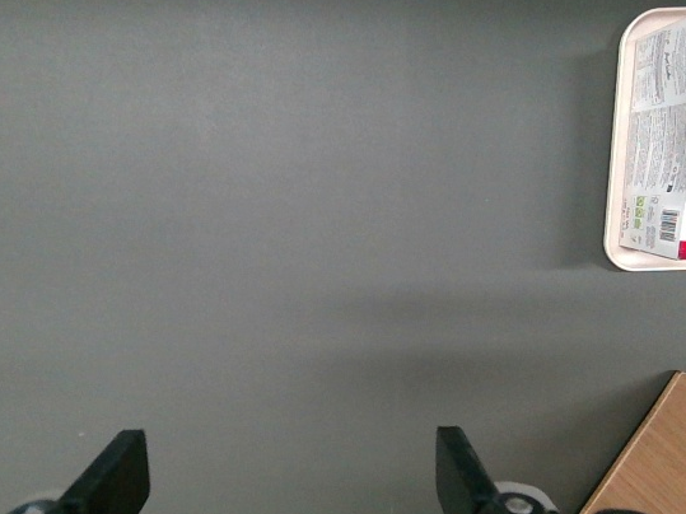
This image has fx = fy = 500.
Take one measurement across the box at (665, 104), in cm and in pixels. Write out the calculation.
True size ≈ 26.9 cm
Edges: (665, 9), (665, 270)
Size in the image = 270 − 9 = 261 px
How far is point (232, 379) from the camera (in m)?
0.582
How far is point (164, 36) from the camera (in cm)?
50.7
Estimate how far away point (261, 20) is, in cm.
50.3
